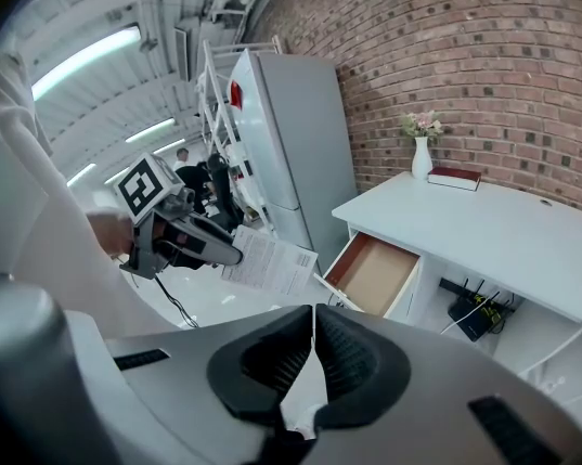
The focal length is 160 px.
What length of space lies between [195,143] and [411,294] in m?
5.451

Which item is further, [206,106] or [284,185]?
[206,106]

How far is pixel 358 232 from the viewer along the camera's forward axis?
715 mm

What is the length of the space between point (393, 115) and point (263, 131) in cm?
80.4

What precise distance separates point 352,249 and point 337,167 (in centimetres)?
66.0

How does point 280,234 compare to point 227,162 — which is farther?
point 227,162

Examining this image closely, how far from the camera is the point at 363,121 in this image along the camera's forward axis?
947mm

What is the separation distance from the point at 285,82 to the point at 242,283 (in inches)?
40.21

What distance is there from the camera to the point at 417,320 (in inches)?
32.51

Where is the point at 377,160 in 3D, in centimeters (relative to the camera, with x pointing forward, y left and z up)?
(102.4, -62.2, 52.0)

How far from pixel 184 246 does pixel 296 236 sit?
1050 mm

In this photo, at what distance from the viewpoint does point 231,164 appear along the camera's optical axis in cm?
178.3

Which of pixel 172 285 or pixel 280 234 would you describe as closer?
pixel 280 234

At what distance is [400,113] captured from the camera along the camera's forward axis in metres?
0.706

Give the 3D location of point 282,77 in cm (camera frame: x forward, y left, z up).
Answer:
(69.5, 7.4, 84.9)

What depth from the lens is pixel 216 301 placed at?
1.635m

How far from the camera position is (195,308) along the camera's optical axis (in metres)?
1.624

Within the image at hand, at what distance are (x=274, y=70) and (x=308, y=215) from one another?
2.956 ft

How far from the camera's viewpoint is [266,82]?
0.675 m

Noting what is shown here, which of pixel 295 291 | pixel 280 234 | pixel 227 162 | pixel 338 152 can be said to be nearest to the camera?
pixel 295 291

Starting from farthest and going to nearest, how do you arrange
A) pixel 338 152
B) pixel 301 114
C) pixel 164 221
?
pixel 338 152 > pixel 301 114 > pixel 164 221

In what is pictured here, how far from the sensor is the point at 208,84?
4.092 feet

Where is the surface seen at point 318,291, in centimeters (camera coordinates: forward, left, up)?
(137.5, -22.7, -51.0)
